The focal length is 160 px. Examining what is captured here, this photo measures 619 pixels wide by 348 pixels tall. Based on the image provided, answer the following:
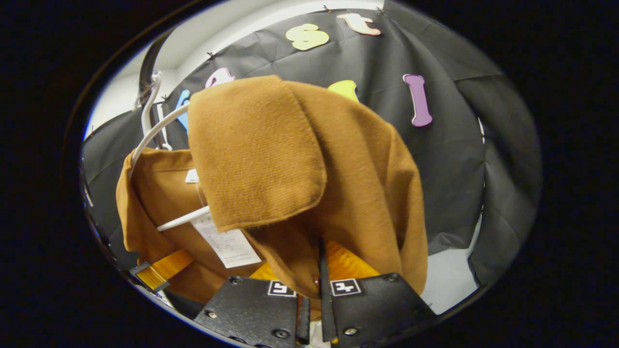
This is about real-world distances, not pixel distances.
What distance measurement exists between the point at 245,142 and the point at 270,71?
0.78 metres

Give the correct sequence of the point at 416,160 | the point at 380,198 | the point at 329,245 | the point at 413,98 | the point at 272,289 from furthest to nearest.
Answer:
the point at 416,160
the point at 413,98
the point at 329,245
the point at 380,198
the point at 272,289

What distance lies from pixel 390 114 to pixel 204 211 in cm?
73.0

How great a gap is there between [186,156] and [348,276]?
183 millimetres

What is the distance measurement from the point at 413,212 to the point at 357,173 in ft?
0.22

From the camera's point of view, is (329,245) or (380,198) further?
(329,245)

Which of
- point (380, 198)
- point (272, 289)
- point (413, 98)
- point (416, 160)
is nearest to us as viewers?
point (272, 289)

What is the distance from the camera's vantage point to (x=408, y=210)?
10.3 centimetres

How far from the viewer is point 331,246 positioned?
107mm

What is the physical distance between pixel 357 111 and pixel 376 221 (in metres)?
0.08

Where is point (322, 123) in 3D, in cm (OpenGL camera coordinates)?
(0.6, 3.2, -7.7)

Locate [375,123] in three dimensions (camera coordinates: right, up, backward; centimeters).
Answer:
(3.9, 3.8, -8.4)

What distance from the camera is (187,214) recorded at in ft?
0.35

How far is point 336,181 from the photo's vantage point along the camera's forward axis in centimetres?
8.4

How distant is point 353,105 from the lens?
0.08 metres

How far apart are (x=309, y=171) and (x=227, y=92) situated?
0.228 ft

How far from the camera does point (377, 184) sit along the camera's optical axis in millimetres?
85

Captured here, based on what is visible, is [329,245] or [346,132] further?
[329,245]

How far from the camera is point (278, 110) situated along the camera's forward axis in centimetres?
6.8

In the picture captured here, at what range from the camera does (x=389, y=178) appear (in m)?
0.10

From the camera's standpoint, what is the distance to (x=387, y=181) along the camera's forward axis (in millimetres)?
95

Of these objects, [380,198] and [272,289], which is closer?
[272,289]

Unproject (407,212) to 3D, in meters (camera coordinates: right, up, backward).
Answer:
(0.078, -0.032, -0.105)
